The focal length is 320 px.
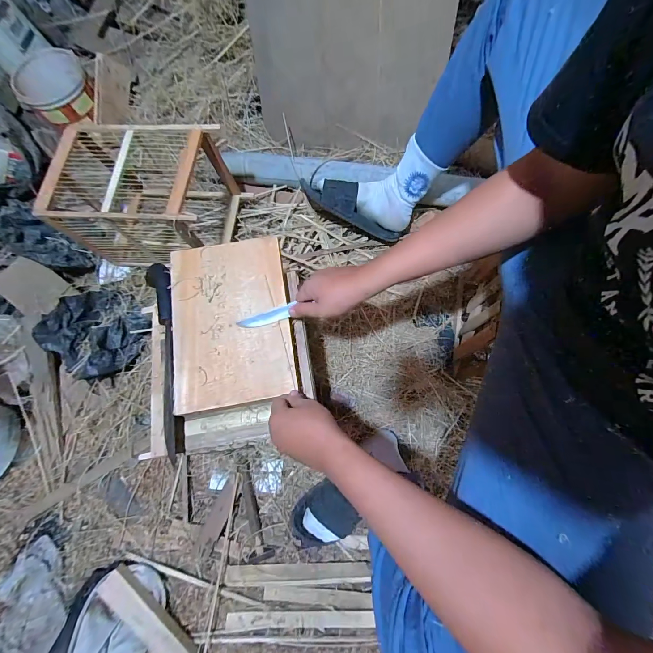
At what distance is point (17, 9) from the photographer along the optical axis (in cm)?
87.6

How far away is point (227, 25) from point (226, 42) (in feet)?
0.148

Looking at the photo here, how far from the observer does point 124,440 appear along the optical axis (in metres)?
0.721

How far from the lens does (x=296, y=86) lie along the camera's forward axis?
0.826 meters

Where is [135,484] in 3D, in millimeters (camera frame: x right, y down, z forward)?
(-418, 345, 696)

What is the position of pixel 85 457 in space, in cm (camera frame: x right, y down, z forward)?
(-55.3, 30.0, 72.8)

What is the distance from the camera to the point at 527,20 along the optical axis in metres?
0.423

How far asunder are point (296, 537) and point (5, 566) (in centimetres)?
61.4

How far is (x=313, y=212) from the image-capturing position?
0.847 m

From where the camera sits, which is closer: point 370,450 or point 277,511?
point 370,450

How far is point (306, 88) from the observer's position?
82.9 centimetres

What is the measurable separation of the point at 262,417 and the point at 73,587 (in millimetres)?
546

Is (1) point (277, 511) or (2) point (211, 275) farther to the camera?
(1) point (277, 511)

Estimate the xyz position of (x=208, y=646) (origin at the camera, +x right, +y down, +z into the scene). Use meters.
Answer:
(-0.233, 0.629, 0.625)

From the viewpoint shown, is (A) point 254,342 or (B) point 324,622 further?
(B) point 324,622

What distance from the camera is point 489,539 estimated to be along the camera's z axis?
25.2 cm

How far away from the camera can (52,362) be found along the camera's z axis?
0.760 metres

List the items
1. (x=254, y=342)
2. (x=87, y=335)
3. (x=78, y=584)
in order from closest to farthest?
1. (x=254, y=342)
2. (x=78, y=584)
3. (x=87, y=335)

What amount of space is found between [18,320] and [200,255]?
540 millimetres

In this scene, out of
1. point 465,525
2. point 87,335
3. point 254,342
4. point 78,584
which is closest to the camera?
point 465,525

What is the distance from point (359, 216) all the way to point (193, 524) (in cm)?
79.5

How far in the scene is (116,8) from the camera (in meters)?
0.974

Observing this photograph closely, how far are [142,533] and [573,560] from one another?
76.5 centimetres
